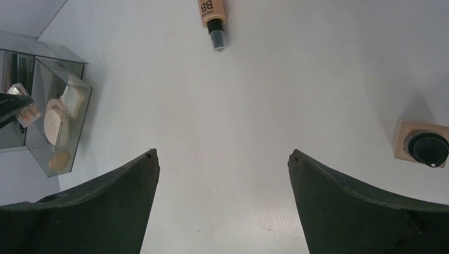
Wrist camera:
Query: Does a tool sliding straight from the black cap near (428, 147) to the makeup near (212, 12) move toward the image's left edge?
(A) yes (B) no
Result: (A)
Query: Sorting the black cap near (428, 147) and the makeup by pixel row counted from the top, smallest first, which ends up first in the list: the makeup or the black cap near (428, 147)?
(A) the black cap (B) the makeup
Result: (B)
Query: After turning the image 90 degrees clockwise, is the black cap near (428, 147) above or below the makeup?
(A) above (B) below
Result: (B)
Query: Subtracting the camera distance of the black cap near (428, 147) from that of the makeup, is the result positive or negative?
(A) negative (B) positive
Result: (B)
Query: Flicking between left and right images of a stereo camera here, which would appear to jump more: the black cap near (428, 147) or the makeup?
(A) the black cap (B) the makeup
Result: (A)
